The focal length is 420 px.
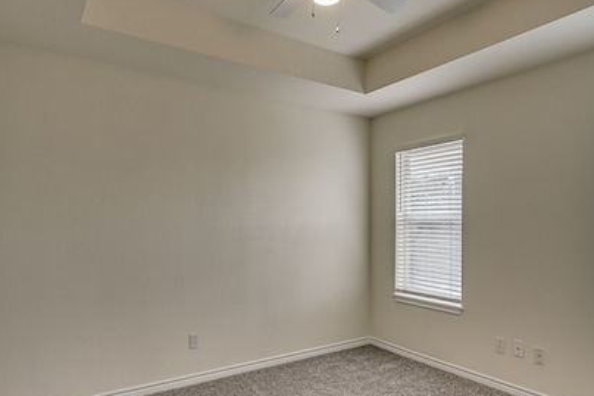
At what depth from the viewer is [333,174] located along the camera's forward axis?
4.29 m

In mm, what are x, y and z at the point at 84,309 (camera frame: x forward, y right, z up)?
(3013, -1468, -786)

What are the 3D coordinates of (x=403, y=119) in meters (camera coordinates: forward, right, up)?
(4.17, 1.06, 0.76)

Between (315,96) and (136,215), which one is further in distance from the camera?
(315,96)

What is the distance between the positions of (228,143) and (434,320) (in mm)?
2403

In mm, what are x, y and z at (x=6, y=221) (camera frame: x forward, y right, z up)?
(2818, -1829, -160)

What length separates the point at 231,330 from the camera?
3.61 meters

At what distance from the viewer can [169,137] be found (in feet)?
11.2

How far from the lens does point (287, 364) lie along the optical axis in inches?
150

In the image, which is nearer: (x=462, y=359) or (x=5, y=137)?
(x=5, y=137)

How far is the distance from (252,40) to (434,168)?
76.3 inches

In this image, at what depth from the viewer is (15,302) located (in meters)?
2.80

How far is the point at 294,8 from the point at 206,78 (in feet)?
3.93

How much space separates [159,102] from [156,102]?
22mm

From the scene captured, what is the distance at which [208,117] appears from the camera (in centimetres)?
360

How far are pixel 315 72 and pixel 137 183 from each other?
63.8 inches

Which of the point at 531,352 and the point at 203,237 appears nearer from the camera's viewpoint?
the point at 531,352

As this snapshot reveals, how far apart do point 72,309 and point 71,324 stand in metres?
0.10

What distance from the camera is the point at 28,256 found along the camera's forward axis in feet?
9.40

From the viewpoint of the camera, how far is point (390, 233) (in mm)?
4293

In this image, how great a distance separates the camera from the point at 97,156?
3.12 m
